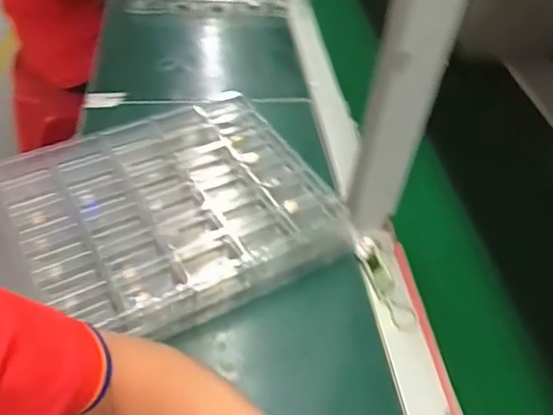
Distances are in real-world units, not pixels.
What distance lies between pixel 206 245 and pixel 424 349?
0.723ft

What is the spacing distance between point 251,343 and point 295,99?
0.364 meters

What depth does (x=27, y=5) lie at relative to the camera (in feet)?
3.426

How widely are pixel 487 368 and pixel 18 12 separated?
1.075 metres

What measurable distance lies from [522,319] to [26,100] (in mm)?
1105

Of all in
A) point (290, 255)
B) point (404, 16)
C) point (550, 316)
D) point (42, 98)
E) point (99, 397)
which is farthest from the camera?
point (42, 98)

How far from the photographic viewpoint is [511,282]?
90.3 centimetres

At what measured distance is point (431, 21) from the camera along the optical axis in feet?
1.378

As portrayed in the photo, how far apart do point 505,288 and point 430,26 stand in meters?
0.615

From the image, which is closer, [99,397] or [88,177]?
[99,397]

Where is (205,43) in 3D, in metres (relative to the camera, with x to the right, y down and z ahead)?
(-0.110, -0.253, 0.854)

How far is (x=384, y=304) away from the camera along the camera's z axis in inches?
20.69

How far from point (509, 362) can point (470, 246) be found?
0.681 feet

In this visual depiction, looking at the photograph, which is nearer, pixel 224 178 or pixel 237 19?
pixel 224 178

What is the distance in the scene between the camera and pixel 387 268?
0.541m

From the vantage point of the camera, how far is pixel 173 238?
536 millimetres

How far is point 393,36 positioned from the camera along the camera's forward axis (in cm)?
43.7

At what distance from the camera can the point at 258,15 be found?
0.938 meters

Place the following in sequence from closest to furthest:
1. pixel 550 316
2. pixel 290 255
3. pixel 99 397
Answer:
pixel 99 397
pixel 290 255
pixel 550 316

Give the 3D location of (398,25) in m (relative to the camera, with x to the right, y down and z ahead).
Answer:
(0.095, -0.141, 0.428)

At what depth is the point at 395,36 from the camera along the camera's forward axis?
43.4 centimetres

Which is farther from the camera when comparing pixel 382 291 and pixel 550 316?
pixel 550 316

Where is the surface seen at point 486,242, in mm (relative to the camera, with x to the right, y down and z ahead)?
(343, 57, 895)
